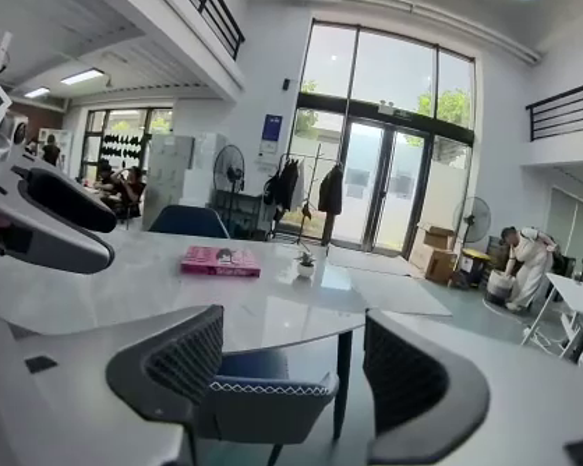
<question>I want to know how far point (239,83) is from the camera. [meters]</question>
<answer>3.12</answer>
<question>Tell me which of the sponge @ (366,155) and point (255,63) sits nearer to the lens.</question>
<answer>Not in frame</answer>
